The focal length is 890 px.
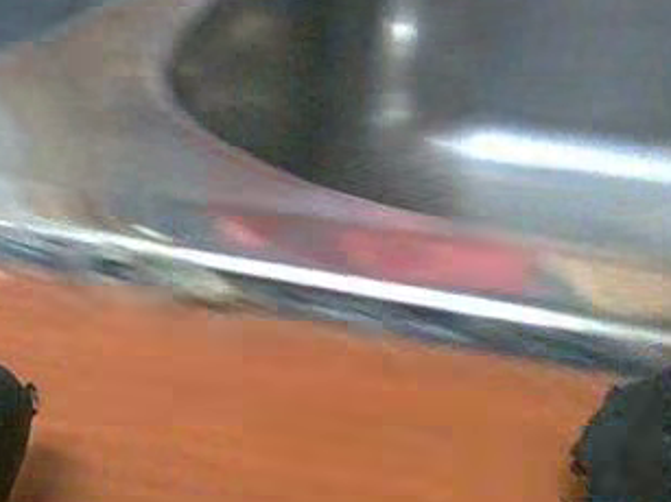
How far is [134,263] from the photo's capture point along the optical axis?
0.132 meters

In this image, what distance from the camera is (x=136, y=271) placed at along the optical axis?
130 millimetres

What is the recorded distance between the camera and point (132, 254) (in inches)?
5.34

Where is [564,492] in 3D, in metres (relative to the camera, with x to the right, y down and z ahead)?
(0.026, 0.028, 0.104)

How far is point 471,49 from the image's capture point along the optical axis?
0.508m

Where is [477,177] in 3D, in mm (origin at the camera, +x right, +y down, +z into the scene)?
(79, -41, 517)

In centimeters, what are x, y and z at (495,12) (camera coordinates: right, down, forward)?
(8.5, -12.9, 50.0)

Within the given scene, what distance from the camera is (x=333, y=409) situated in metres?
0.111

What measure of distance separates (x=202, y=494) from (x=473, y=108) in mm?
445

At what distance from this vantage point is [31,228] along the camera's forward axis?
0.462 feet

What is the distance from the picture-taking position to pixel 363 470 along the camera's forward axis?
4.12 inches

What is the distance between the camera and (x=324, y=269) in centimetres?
13.4

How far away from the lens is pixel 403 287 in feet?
0.431

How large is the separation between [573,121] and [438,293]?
41.8 centimetres

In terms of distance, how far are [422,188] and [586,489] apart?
41.1 centimetres

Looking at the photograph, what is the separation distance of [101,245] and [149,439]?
1.63 inches
